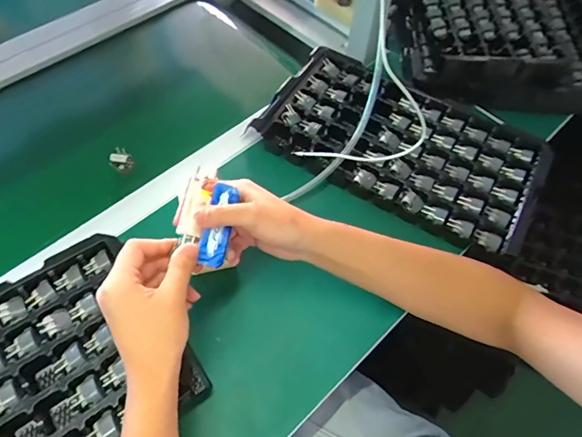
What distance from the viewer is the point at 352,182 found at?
0.528 meters

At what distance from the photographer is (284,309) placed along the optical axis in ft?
1.536

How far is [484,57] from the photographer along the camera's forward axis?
0.611m

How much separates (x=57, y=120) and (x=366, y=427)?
0.932 meters

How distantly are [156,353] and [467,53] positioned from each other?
0.567 meters

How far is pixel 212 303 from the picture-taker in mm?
453

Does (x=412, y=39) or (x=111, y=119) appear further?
(x=111, y=119)

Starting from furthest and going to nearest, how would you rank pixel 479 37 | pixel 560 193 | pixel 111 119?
pixel 111 119 → pixel 560 193 → pixel 479 37

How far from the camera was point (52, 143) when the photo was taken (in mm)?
1007

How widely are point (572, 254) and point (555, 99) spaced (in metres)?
0.241

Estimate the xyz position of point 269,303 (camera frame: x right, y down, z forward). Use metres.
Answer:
(-0.024, 0.094, 0.467)

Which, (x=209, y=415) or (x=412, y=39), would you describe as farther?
(x=412, y=39)

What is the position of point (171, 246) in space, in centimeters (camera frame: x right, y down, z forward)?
(-11.1, 2.6, 39.1)

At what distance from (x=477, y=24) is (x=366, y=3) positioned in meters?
0.194

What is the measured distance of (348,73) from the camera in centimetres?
62.9

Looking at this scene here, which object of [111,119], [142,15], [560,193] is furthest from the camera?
[111,119]

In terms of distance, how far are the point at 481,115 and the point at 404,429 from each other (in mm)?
435

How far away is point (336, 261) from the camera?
42.5 centimetres

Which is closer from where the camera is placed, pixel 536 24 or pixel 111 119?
pixel 536 24

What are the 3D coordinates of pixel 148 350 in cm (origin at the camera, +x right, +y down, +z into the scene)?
(-11.6, 10.7, 34.4)

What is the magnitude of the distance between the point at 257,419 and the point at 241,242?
17.9 centimetres

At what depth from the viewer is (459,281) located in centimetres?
42.2

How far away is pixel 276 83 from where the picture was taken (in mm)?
777
